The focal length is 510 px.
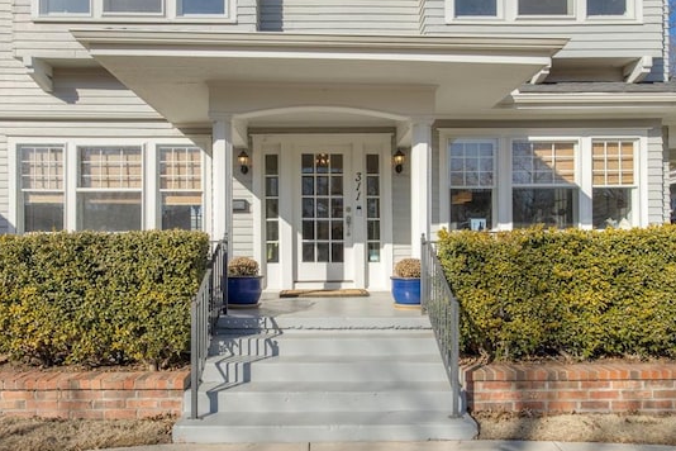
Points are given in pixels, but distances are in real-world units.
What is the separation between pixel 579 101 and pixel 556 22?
1473 millimetres

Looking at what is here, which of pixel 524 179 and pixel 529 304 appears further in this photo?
pixel 524 179

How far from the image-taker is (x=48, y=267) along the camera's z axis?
422 centimetres

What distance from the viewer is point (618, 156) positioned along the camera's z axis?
686 cm

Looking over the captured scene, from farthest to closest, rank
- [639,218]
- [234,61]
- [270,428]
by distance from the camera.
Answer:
[639,218] → [234,61] → [270,428]

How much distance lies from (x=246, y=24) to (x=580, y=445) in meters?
6.29

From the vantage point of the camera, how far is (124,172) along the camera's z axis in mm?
7239

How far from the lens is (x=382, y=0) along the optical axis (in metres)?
7.48

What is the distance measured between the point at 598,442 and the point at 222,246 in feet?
11.8

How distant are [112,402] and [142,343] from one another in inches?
18.9

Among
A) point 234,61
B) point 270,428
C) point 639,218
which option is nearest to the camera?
point 270,428

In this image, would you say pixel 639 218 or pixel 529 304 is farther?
pixel 639 218

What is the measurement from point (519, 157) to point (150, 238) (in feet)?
16.4

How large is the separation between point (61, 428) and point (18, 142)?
4.97 metres

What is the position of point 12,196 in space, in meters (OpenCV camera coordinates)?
(-4.47, -0.39, 7.15)

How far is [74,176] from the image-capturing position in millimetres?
7156

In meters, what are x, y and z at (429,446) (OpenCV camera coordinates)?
(0.64, 1.54, 3.47)

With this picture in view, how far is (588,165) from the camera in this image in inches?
269

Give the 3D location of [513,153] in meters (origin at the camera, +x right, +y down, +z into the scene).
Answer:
(2.44, -0.99, 6.94)

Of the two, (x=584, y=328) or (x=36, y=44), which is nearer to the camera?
(x=584, y=328)

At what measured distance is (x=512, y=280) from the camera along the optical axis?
13.9ft

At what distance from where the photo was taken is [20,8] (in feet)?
23.2

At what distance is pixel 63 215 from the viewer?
717cm
